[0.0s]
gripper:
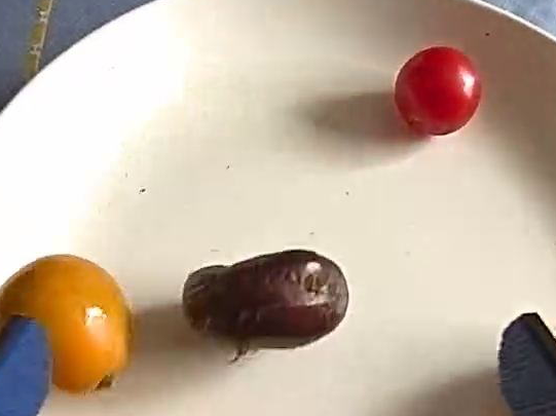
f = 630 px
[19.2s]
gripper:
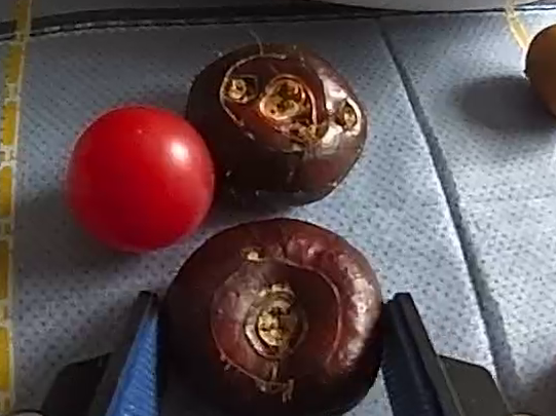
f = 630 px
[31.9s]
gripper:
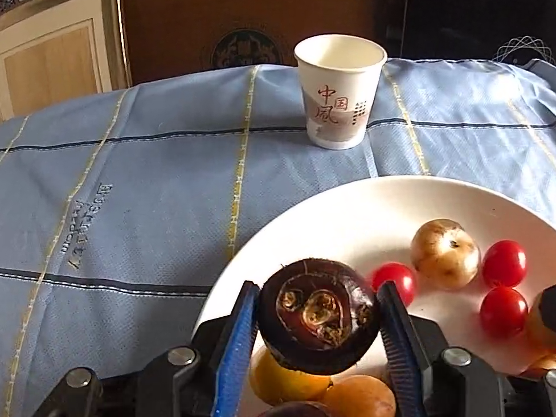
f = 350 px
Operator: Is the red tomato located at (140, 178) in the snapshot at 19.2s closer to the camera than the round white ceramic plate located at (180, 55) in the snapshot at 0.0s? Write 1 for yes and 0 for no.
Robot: 1
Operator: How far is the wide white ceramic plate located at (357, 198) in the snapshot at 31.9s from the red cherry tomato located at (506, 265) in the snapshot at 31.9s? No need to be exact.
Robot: 10 cm
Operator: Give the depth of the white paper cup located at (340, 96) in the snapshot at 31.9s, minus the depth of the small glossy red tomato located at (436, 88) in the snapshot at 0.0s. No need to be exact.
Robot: 4 cm
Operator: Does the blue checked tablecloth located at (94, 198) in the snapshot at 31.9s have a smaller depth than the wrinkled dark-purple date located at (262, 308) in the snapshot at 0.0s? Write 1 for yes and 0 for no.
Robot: 0
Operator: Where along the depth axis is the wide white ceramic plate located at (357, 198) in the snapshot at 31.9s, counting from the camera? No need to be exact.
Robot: 22 cm
